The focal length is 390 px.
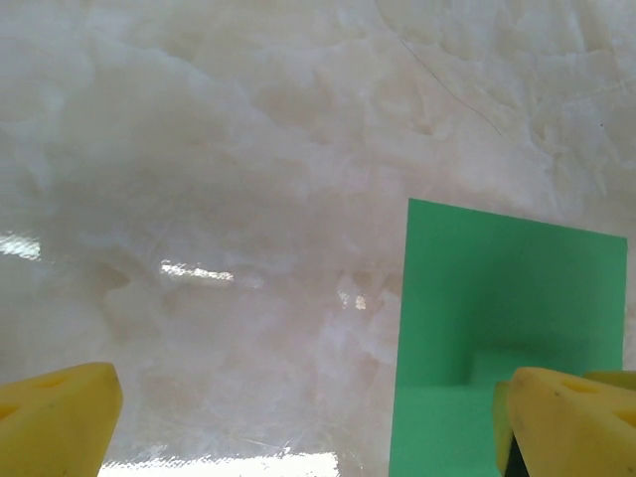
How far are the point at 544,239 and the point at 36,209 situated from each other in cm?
23.9

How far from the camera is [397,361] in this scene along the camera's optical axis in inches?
6.88

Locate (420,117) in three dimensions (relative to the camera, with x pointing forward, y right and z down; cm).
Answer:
(18.0, 5.1, -5.7)

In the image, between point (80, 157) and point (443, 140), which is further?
point (443, 140)

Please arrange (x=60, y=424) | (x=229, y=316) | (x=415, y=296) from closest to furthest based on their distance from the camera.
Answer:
(x=60, y=424)
(x=229, y=316)
(x=415, y=296)

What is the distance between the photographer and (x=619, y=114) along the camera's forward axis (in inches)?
10.10

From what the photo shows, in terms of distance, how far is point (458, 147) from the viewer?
0.627 ft

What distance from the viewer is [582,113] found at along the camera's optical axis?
238 millimetres

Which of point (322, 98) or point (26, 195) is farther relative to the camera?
point (322, 98)

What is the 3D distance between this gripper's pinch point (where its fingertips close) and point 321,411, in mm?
73

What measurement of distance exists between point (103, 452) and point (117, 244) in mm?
62

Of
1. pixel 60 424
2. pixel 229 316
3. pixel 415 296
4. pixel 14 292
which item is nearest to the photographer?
pixel 60 424

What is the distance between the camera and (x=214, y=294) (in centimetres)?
13.9

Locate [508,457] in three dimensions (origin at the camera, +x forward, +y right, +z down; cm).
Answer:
(14.0, 7.1, 7.8)

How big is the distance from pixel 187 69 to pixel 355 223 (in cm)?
8.6

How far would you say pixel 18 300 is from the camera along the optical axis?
114mm

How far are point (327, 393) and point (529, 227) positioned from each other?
14.5 cm

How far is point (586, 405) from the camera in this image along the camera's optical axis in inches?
2.75

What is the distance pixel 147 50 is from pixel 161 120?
2.3cm

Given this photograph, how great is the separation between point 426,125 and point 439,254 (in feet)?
0.200

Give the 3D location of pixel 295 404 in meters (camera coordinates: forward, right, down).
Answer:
(0.153, -0.006, 0.064)

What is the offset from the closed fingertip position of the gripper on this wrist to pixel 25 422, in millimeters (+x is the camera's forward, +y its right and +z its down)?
(-29, -49, -4)

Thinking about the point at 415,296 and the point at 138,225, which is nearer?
the point at 138,225

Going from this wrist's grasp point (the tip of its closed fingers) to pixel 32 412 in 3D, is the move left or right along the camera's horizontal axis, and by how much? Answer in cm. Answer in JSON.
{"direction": "left", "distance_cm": 4.9}

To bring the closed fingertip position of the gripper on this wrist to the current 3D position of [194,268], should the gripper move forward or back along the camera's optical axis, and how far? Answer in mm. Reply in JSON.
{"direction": "forward", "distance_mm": 42}

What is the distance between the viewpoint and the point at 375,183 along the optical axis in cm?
16.9

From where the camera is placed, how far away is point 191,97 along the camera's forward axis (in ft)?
0.443
